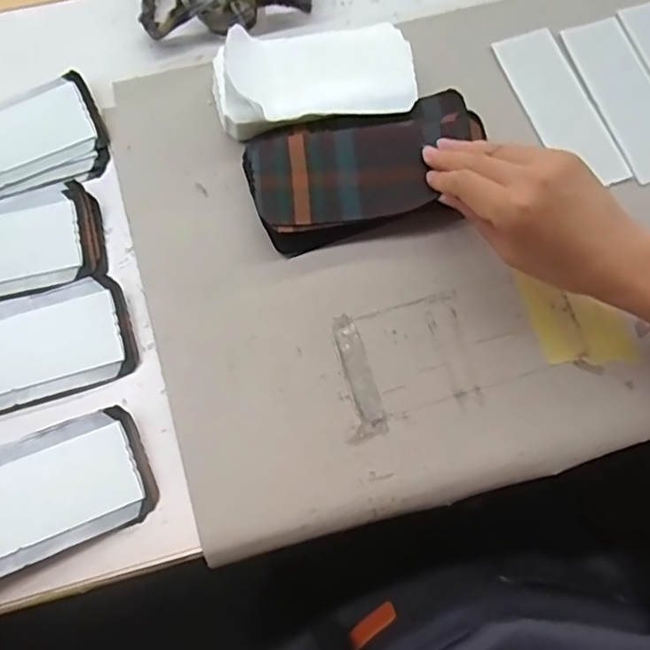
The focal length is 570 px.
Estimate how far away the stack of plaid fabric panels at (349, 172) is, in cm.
42.1
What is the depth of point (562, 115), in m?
0.448
